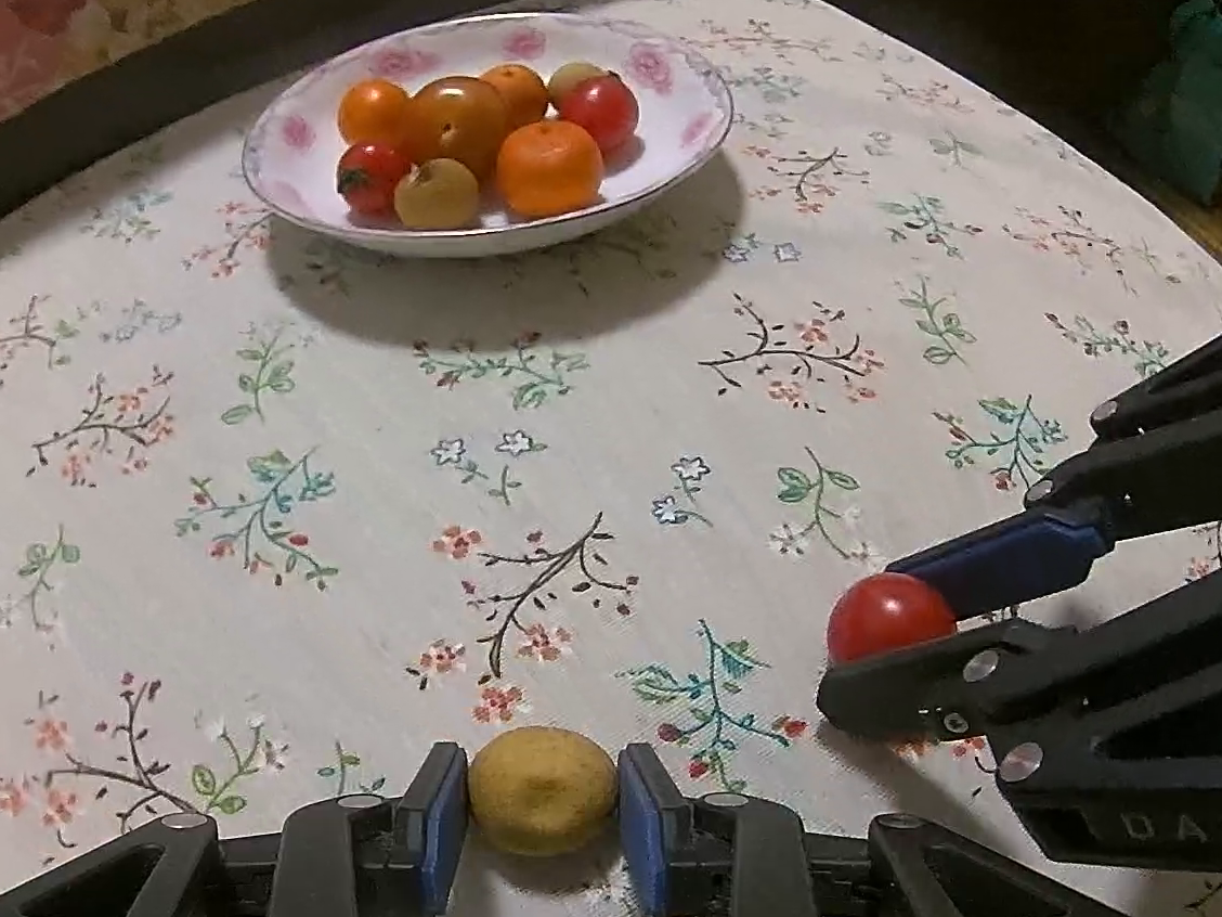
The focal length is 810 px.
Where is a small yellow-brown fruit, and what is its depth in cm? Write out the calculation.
Pixel: (543, 806)
Edges: (542, 726), (542, 857)
Span in the image = 857 - 726 = 131 px
True span: about 2.5 cm
Depth = focal length * true span / span in the image = 810 * 2.5 / 131 = 15.5 cm
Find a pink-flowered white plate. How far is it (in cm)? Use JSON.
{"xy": [692, 129], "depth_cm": 25.4}
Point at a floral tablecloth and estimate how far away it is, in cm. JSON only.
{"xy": [335, 498], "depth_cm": 20.6}
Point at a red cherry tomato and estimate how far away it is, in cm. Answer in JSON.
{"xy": [887, 617], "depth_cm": 15.3}
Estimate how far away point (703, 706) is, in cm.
17.3
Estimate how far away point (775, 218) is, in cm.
25.5
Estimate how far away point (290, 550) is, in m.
0.199
